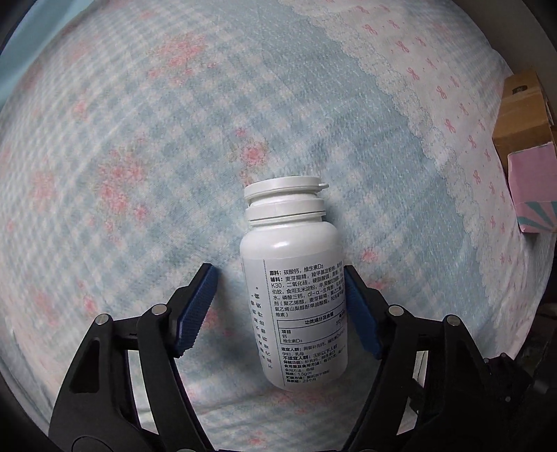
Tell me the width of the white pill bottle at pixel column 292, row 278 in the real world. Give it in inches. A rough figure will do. 2 in.
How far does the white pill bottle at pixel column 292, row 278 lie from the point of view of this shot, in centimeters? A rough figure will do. 8 cm.
